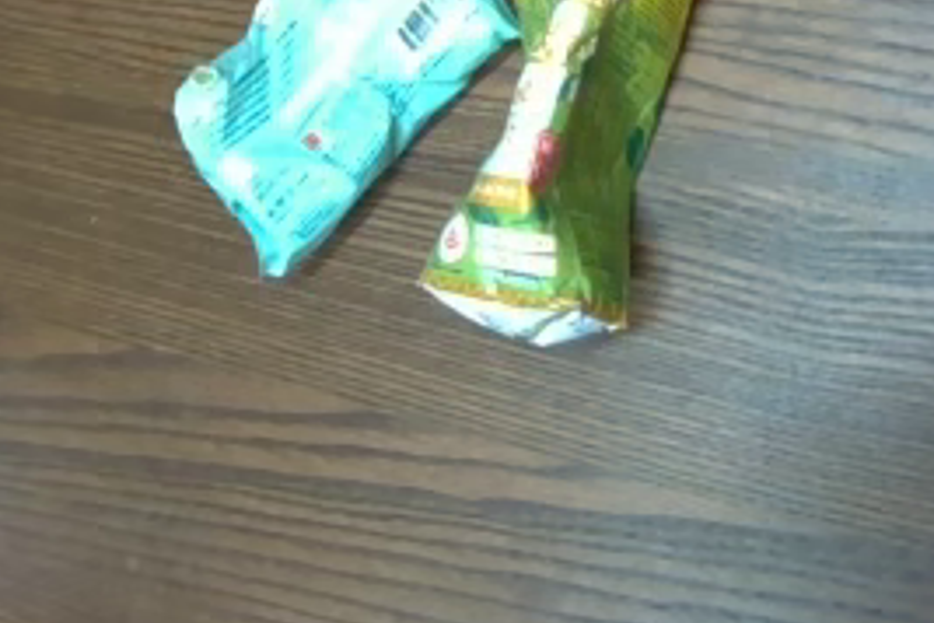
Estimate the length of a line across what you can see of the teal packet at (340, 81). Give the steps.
True span ≈ 7.2 cm
Endpoints: (258, 3), (408, 145)
Apparent span = √((408 − 258)² + (145 − 3)²) = 207 px
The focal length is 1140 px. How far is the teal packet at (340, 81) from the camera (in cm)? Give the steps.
Depth = focal length × true span / apparent span = 1140 × 7.2 / 207 = 39.7 cm
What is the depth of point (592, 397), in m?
0.362
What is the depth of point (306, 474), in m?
0.405
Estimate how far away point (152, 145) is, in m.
0.438
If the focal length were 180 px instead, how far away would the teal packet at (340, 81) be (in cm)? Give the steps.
Depth = focal length × true span / apparent span = 180 × 7.2 / 207 = 6.3 cm
